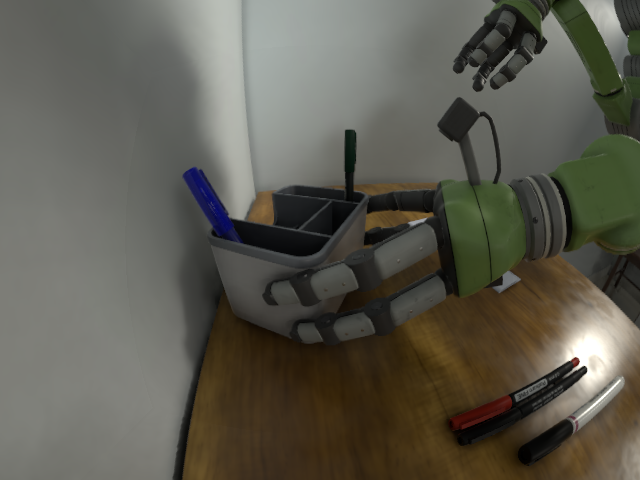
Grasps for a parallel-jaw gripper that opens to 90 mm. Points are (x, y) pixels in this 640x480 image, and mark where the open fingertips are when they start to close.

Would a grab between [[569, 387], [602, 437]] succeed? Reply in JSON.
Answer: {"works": false, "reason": "blocked"}

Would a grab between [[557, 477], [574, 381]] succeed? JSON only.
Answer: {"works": false, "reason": "blocked"}

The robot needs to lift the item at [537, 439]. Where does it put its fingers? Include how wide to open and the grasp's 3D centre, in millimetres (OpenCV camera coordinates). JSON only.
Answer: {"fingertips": [[557, 408], [567, 454]], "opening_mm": 39, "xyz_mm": [165, 130, 71]}

